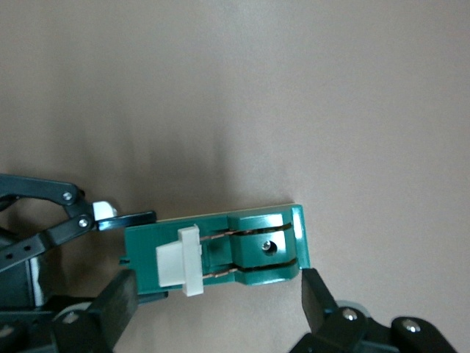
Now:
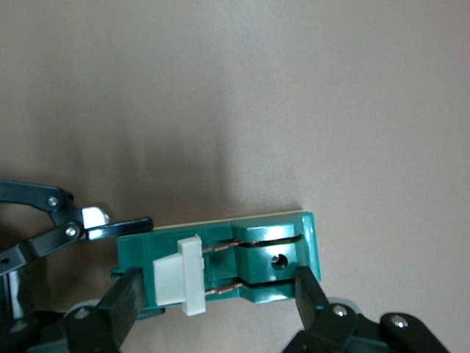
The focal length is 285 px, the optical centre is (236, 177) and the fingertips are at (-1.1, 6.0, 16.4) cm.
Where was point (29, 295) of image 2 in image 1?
[47, 279]
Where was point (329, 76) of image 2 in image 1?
[318, 79]
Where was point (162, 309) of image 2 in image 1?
[165, 293]
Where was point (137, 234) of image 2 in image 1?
[142, 226]
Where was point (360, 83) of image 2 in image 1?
[348, 85]
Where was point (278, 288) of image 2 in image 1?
[269, 272]
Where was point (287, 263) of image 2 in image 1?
[277, 249]
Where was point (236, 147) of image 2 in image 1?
[232, 146]
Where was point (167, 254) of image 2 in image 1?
[169, 241]
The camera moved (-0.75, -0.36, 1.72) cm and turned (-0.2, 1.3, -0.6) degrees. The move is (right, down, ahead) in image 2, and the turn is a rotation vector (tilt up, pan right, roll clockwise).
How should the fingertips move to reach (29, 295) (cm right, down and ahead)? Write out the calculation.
Same point in image 1: (47, 279)
Lens distortion: small
Corrected for the turn = (47, 279) rotated by (0.2, -1.3, 0.6) degrees = (37, 277)
Shift in y = 277 - 295 = -18 px
Pixels from centre = 277 - 177 = 100 px
Depth = (focal length * move down - pixels from centre * move ahead) / shift = (285 * (-0.36) - 100 * 1.72) / (-18) = (-102.6 - 172) / (-18) = -274.6 / (-18) = 15.3 cm
Right of the camera ~ -11.3 cm
Down from the camera ~ 6.4 cm
Offset = (right, down, depth) - fingertips = (-11.3, 6.4, 15.3) - (-1.1, 6.0, 16.4) = (-10.2, 0.4, -1.1) cm
If I closed now, would that point be between the fingertips? no
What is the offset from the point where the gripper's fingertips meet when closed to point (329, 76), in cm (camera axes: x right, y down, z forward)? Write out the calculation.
Same point in image 1: (318, 79)
Lens distortion: small
Corrected for the turn = (318, 79) rotated by (0.2, -1.3, 0.6) degrees = (312, 79)
Shift in x = 312 - 329 = -17 px
Pixels from centre = 312 - 236 = 76 px
Depth = (focal length * move right - pixels from centre * move ahead) / shift = (285 * (-0.75) - 76 * 1.72) / (-17) = (-213.75 - 130.72) / (-17) = -344.47 / (-17) = 20.3 cm
Right of the camera = (x - centre x) * depth / focal length = (329 - 236) * 20.3 / 285 = 6.6 cm
Down from the camera = (y - centre y) * depth / focal length = (76 - 177) * 20.3 / 285 = -7.2 cm
Offset = (right, down, depth) - fingertips = (6.6, -7.2, 20.3) - (-1.1, 6.0, 16.4) = (7.7, -13.2, 3.9) cm
If I closed now, would that point be between the fingertips? no
